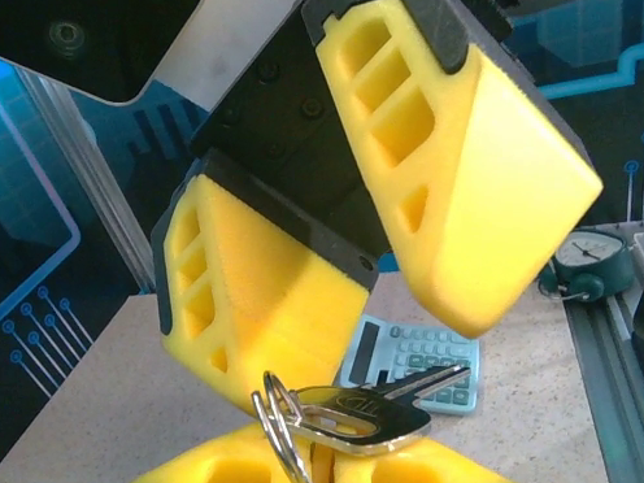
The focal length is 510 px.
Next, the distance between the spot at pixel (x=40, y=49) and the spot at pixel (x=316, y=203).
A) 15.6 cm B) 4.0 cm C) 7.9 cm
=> C)
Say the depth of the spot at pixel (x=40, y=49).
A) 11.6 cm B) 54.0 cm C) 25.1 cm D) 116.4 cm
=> A)
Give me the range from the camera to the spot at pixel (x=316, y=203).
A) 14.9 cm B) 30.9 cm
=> A)
